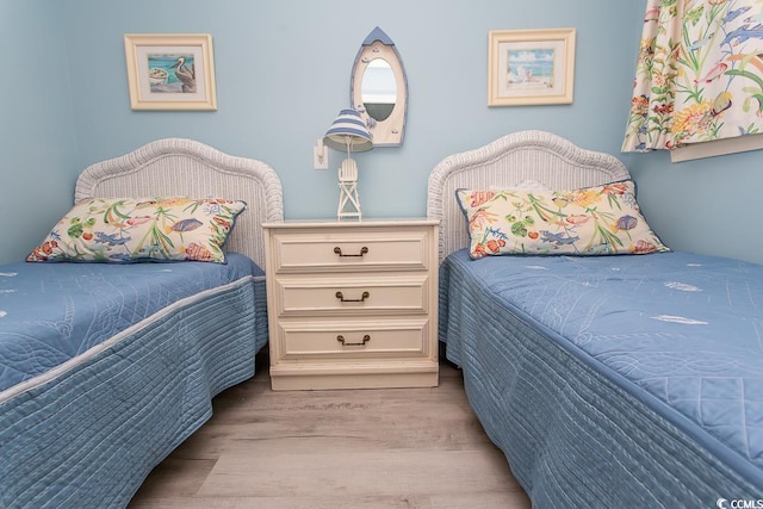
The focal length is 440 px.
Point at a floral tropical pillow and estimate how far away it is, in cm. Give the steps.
Pixel: (141, 231)
Edges: (26, 258), (234, 222)
Size in pixels = √((234 − 26)² + (258 − 222)²) = 211 px
Real size ≈ 82.5 cm
Depth = focal length × real size / size in pixels = 440 × 82.5 / 211 = 172.0 cm
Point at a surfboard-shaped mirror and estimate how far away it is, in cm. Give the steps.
Pixel: (380, 88)
Edges: (373, 29), (388, 146)
Size in pixels = √((388 − 373)² + (146 − 29)²) = 118 px
Real size ≈ 55.4 cm
Depth = focal length × real size / size in pixels = 440 × 55.4 / 118 = 206.6 cm
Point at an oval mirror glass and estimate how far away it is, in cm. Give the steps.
Pixel: (378, 89)
Edges: (378, 59), (379, 120)
Size in pixels = √((379 − 378)² + (120 − 59)²) = 61 px
Real size ≈ 29.2 cm
Depth = focal length × real size / size in pixels = 440 × 29.2 / 61 = 210.6 cm
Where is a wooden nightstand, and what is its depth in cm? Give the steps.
Pixel: (352, 304)
Edges: (267, 298), (436, 309)
Size in pixels = √((436 − 267)² + (309 − 298)²) = 169 px
Real size ≈ 68.3 cm
Depth = focal length × real size / size in pixels = 440 × 68.3 / 169 = 177.8 cm
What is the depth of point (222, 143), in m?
2.13
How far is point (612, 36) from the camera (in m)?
2.08
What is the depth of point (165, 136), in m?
2.13
